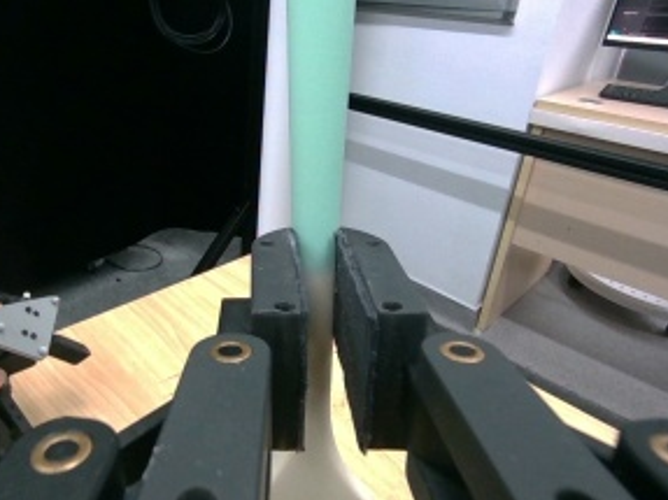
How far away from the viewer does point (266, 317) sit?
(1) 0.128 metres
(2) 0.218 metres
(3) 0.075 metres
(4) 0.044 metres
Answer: 3
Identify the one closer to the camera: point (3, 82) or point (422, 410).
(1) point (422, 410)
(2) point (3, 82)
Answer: 1
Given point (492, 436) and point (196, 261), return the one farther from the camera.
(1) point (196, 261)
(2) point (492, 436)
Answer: 1
